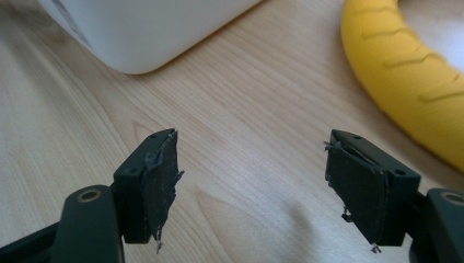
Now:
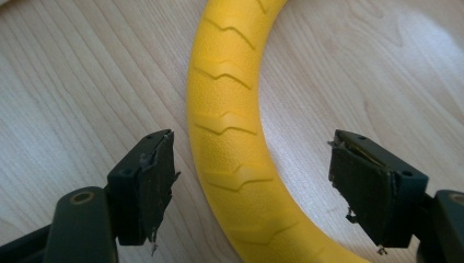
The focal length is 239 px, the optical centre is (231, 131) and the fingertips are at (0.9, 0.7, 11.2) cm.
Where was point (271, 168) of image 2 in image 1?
out of view
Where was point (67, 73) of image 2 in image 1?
[240, 83]
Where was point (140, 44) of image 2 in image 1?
[289, 57]
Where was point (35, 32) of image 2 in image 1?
[209, 63]
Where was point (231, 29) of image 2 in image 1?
[386, 7]
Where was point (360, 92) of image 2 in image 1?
out of view
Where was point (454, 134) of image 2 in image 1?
out of view
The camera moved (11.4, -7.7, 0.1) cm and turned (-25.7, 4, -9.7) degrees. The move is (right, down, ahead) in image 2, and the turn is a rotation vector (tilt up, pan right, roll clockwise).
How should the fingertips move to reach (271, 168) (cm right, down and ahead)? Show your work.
In image 1: out of view, so can't triangulate
Estimated depth ≈ 11.8 cm
Right of the camera = (x − centre x) × depth ÷ focal length = (271 − 231) × 11.8 ÷ 239 = 2.0 cm
Down from the camera = (y − centre y) × depth ÷ focal length = (168 − 131) × 11.8 ÷ 239 = 1.8 cm
From the fingertips = (right, down, depth) − fingertips = (2.0, 1.8, 11.8) − (0.9, 0.7, 11.2) = (1.1, 1.1, 0.6) cm
Between the fingers? maybe
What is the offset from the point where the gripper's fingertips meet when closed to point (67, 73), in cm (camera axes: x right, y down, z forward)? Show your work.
In image 1: (240, 83)
Lens distortion: small
Without the rotation = (240, 83) rotated by (25.7, -4, 9.7) degrees = (244, -47)
Parallax in x = 244 − 67 = 177 px
Pixels from centre = 244 − 231 = 13 px
Depth = (focal length × move right − pixels from centre × move ahead) ÷ parallax = (239 × 11.4 − 13 × 0.1) ÷ 177 = (2724.6 − 1.3) ÷ 177 = 2723.3 ÷ 177 = 15.4 cm
Right of the camera = (x − centre x) × depth ÷ focal length = (67 − 231) × 15.4 ÷ 239 = -10.6 cm
Down from the camera = (y − centre y) × depth ÷ focal length = (73 − 131) × 15.4 ÷ 239 = -3.7 cm
From the fingertips = (right, down, depth) − fingertips = (-10.6, -3.7, 15.4) − (0.9, 0.7, 11.2) = (-11.5, -4.4, 4.2) cm
Between the fingers? no
